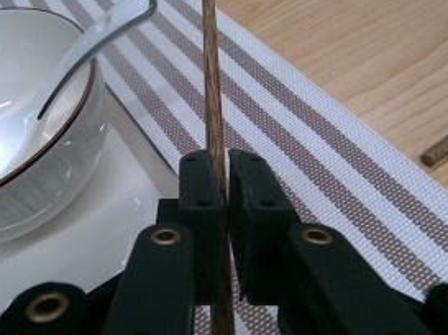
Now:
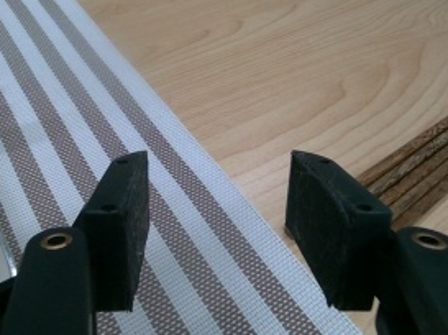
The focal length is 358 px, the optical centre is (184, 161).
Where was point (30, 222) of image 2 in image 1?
hidden
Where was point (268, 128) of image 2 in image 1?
[386, 67]
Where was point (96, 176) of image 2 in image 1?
[231, 126]
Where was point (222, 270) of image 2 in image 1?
[366, 197]
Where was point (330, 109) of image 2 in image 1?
out of view
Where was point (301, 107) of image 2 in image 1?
[417, 43]
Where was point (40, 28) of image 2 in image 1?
hidden
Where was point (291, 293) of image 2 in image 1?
[437, 213]
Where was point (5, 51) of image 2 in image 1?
hidden
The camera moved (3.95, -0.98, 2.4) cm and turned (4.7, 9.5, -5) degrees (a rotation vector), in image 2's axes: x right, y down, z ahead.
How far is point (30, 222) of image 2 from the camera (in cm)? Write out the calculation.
Same point in image 1: hidden, so can't triangulate
Depth by eye ≈ 16.5 cm
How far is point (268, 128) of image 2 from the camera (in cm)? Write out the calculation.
Same point in image 1: (386, 67)
Lens distortion: small
With the camera's turn undone = (386, 67) rotated by (-4.7, -9.5, 5) degrees = (317, 117)
Parallax in x = 317 − 268 = 49 px
Pixels from centre = 317 − 184 = 133 px
Depth = (focal length × move right − pixels from centre × move ahead) ÷ parallax = (358 × 3.95 − 133 × 2.4) ÷ 49 = (1414.1 − 319.2) ÷ 49 = 1094.9 ÷ 49 = 22.3 cm
